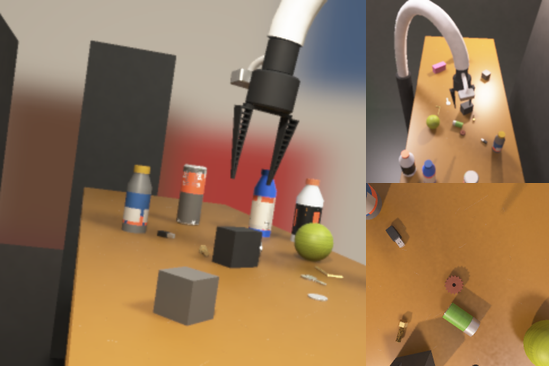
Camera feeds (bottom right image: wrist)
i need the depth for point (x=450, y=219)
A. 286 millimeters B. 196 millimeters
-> A.
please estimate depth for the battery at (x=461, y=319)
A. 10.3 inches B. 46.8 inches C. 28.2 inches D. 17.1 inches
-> A.
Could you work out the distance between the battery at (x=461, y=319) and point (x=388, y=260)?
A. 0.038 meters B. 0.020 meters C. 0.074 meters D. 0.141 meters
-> D.
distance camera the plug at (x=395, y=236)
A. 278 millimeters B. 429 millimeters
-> A.
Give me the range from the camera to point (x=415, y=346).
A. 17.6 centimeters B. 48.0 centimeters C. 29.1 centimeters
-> C.
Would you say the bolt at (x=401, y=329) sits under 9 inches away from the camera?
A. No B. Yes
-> A.
